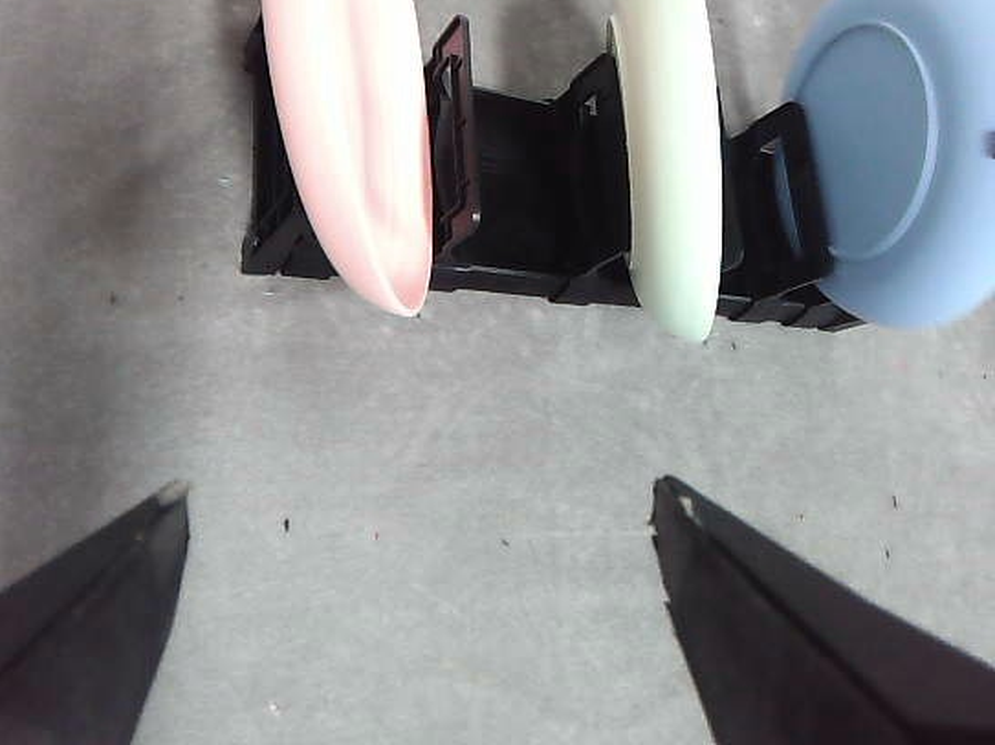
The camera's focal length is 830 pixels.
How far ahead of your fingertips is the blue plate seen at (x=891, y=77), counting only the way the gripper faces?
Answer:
The approach-axis offset between the TCP and the blue plate seen at (x=891, y=77) is 0.326 m.
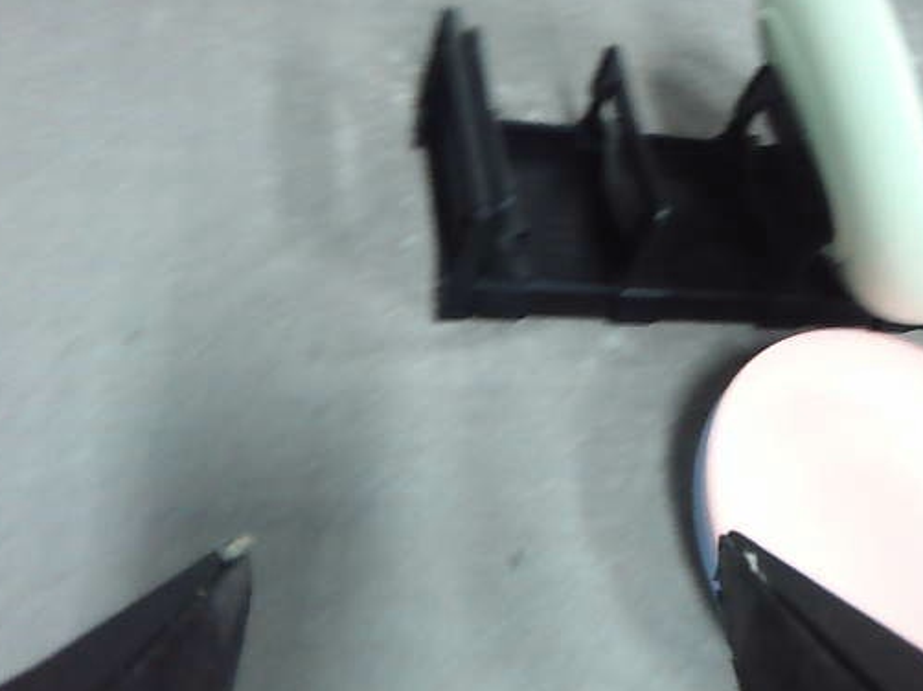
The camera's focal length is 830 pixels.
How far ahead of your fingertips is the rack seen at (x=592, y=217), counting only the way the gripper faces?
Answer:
The approach-axis offset between the TCP and the rack seen at (x=592, y=217) is 0.329 m.
